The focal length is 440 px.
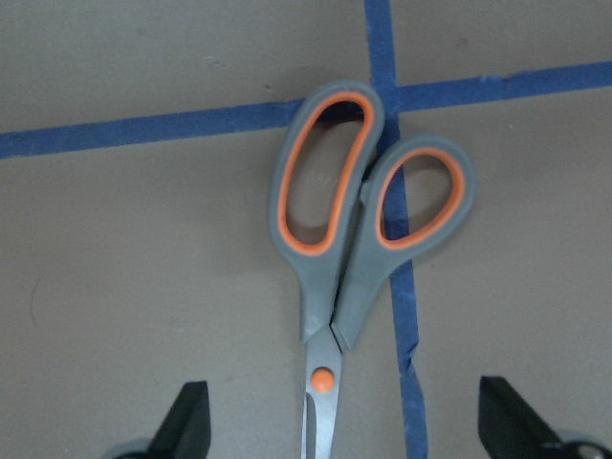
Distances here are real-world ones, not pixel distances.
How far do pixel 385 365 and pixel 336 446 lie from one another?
0.143 ft

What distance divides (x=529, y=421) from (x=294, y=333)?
99 mm

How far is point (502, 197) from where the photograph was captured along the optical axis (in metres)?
0.185

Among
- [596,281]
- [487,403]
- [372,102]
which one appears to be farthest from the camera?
[596,281]

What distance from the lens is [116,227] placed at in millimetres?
181

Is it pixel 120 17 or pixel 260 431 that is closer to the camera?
pixel 120 17

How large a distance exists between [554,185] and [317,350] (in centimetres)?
12.0

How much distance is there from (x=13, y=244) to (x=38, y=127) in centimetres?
4.9

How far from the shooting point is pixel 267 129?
17.8 cm

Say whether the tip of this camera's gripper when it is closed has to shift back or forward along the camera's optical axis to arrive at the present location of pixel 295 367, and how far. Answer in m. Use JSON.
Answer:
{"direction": "forward", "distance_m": 0.033}

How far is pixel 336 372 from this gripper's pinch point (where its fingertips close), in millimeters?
29

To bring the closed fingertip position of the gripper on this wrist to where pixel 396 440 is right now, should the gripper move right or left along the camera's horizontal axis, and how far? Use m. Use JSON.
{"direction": "right", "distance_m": 0.028}

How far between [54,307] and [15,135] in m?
0.071

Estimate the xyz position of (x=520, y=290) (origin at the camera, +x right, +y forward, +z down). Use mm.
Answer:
(92, 191, 26)

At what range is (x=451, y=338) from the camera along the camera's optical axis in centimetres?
19.4

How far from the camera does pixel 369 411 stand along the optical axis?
0.647 ft

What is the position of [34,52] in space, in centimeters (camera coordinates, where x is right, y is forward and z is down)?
(-10.5, 17.0, -6.8)

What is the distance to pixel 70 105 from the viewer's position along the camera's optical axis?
0.174 m

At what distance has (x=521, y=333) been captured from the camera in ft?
0.637

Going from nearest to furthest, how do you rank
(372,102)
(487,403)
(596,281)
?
(487,403) < (372,102) < (596,281)

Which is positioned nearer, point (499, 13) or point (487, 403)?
point (487, 403)

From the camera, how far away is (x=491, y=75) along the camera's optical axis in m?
0.178

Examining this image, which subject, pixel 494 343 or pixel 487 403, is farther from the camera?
pixel 494 343

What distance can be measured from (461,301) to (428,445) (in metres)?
0.068

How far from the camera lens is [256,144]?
179 millimetres

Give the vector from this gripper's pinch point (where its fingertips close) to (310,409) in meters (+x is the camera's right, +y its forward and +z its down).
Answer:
(-0.011, 0.032, 0.020)

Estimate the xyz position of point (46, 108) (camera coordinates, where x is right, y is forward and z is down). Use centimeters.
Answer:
(-10.2, 17.4, -4.7)
